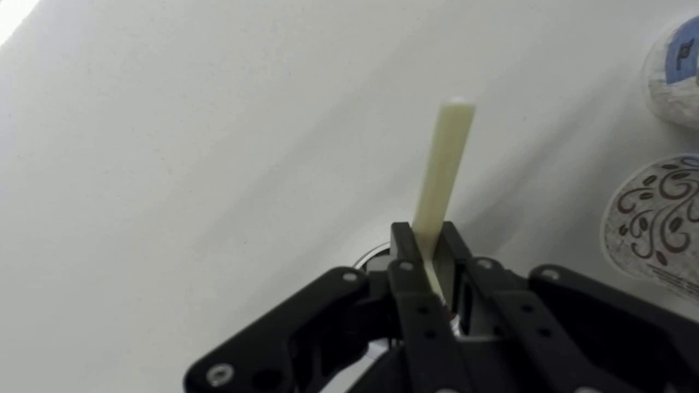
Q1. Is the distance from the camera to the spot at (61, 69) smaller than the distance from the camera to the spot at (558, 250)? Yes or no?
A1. Yes.

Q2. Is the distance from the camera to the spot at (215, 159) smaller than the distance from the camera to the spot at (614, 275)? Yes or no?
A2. Yes.

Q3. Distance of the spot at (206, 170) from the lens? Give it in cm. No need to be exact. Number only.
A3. 24

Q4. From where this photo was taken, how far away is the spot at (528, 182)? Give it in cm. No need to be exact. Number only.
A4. 25

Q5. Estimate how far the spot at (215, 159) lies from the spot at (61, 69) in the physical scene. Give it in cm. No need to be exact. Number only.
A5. 9

